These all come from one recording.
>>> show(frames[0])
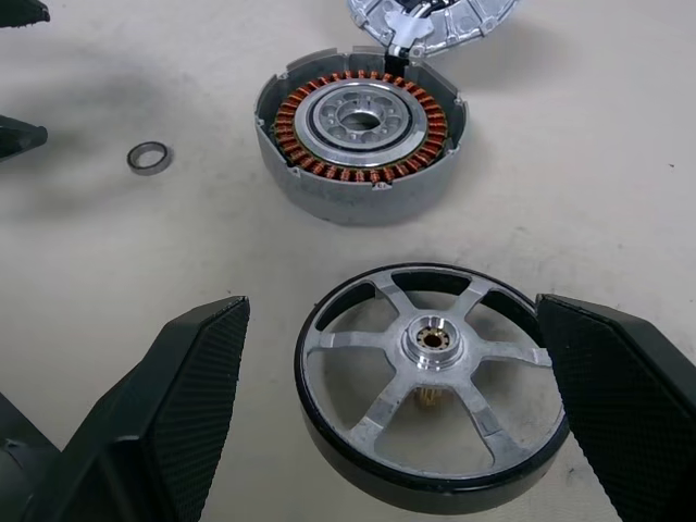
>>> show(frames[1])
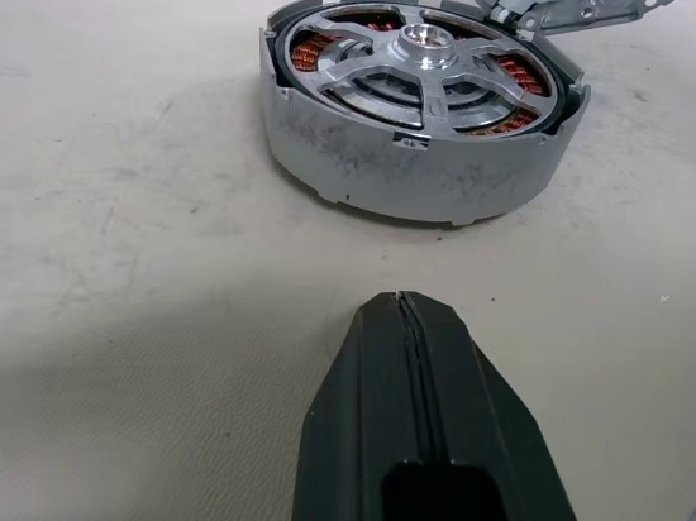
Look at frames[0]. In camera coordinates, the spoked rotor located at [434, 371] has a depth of 12.6cm.
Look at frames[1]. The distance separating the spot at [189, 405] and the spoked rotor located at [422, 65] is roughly 10.2cm.
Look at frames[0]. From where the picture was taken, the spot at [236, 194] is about 20.0cm away.
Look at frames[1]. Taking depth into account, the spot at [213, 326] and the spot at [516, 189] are 8.0cm apart.
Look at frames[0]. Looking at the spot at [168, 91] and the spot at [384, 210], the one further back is the spot at [168, 91].
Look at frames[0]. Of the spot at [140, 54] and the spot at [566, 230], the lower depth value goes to the spot at [566, 230].
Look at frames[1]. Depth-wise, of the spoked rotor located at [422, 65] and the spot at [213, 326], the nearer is the spot at [213, 326].
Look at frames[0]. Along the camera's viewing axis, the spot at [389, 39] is 21.0cm out.
